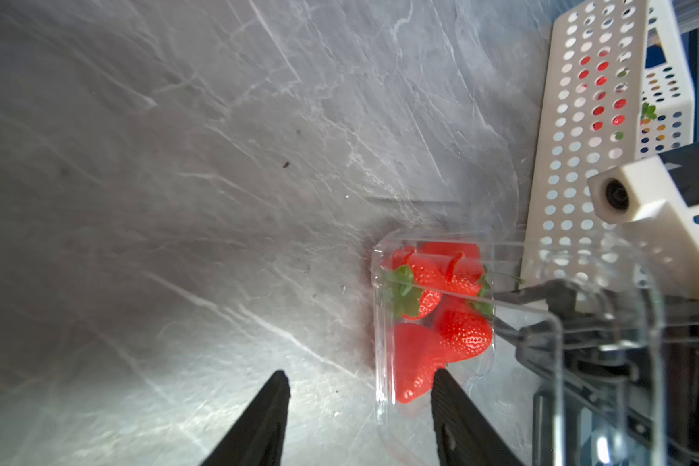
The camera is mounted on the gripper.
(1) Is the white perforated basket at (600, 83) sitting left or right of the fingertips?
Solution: right
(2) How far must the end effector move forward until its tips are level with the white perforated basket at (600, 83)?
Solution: 22.6 cm
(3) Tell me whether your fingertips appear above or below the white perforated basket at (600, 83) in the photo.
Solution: below
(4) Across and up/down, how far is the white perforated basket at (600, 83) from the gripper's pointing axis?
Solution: right by 22.5 cm, then up by 9.0 cm
